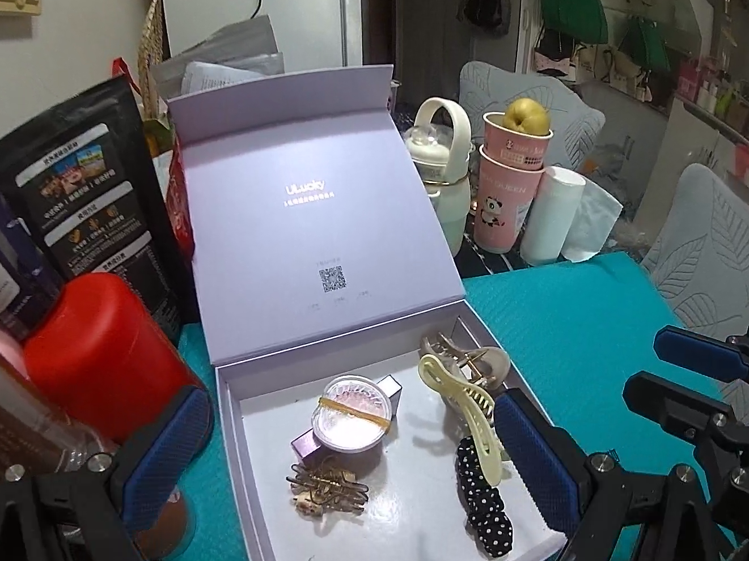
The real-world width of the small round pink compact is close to 4.8 cm.
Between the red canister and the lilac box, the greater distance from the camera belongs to the lilac box.
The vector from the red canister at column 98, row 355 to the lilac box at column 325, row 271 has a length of 18.4 cm.
